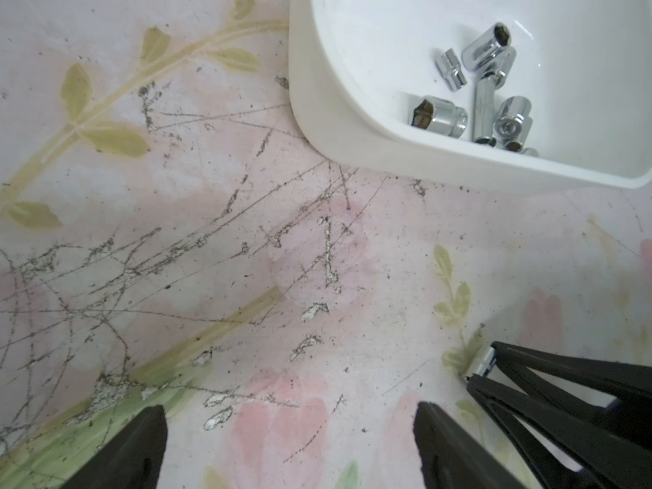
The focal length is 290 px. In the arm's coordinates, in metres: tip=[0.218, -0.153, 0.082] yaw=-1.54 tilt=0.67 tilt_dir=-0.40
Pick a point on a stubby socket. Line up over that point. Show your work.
Stubby socket: pixel (437, 115)
Spot straight below the gripper: (250, 372)
Gap right in the image ≈ 0.109 m
Gap up in the image ≈ 0.144 m
Image right, in the arm's axes = (cos(yaw), sin(yaw)) = (cos(-1.54), sin(-1.54)) = (0.031, -1.000)
Image up, in the arm's axes = (-sin(yaw), cos(yaw)) = (1.000, 0.031)
Move = gap right × image right + gap up × image up = 0.109 × (0.031, -1.000) + 0.144 × (1.000, 0.031) = (0.147, -0.105) m
Target = tip + move = (0.218, -0.153) + (0.147, -0.105) = (0.365, -0.258) m
Length of the move = √(0.147² + (-0.105)²) = 0.181 m
Lined up before the move (within 0.02 m)? 0.181 ≥ 0.02, so no
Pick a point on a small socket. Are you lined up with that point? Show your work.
Small socket: pixel (448, 64)
Spot straight below the gripper: (250, 372)
Gap right in the image ≈ 0.142 m
Gap up in the image ≈ 0.198 m
Image right, in the arm's axes = (cos(yaw), sin(yaw)) = (cos(-1.54), sin(-1.54)) = (0.031, -1.000)
Image up, in the arm's axes = (-sin(yaw), cos(yaw)) = (1.000, 0.031)
Move = gap right × image right + gap up × image up = 0.142 × (0.031, -1.000) + 0.198 × (1.000, 0.031) = (0.202, -0.136) m
Target = tip + move = (0.218, -0.153) + (0.202, -0.136) = (0.420, -0.289) m
Length of the move = √(0.202² + (-0.136)²) = 0.244 m
Lined up (within 0.02 m)? 0.244 ≥ 0.02, so no
